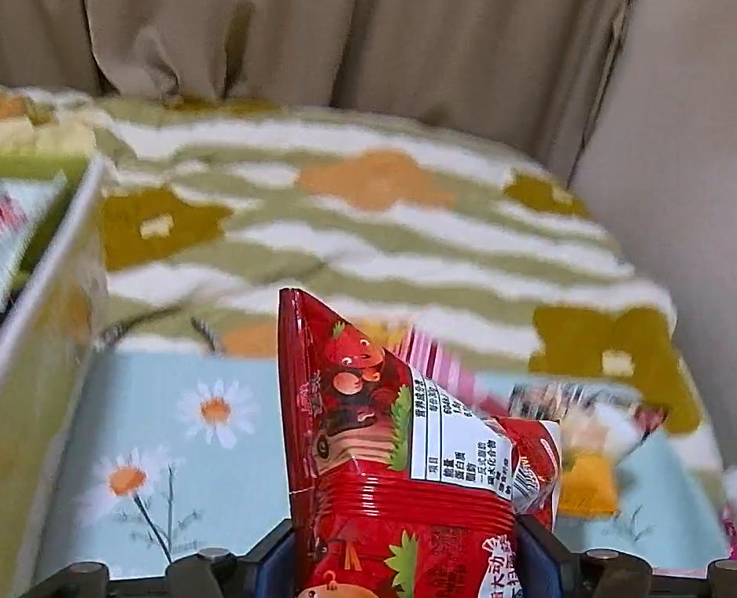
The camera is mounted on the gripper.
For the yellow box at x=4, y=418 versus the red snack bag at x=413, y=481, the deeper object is the yellow box.
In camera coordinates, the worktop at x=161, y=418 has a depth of 33.8 centimeters.
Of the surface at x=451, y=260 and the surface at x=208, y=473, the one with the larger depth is the surface at x=451, y=260.
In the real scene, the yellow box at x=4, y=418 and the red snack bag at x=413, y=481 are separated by 16.4 centimeters, point to point.
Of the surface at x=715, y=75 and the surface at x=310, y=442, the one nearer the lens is the surface at x=310, y=442.
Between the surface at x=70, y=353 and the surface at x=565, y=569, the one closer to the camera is the surface at x=565, y=569.
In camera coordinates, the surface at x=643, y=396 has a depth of 71.5 centimeters.
